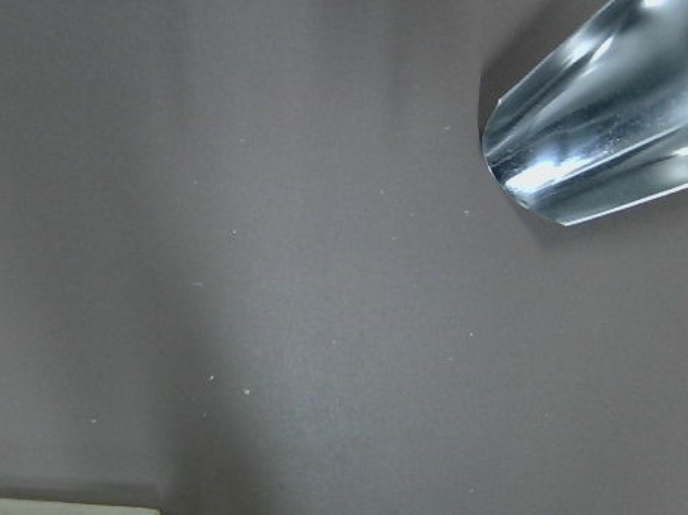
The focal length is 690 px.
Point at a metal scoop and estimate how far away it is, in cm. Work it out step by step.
Location: (649, 105)
Opposite edges: (611, 0), (675, 190)
Size in pixels = √((675 - 611)² + (190 - 0)²) = 200 px
Actual size ≈ 9.2 cm
Distance = focal length × actual size / size in pixels = 690 × 9.2 / 200 = 31.7 cm
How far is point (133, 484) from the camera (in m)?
0.365
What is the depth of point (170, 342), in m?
0.352
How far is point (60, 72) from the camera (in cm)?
32.6
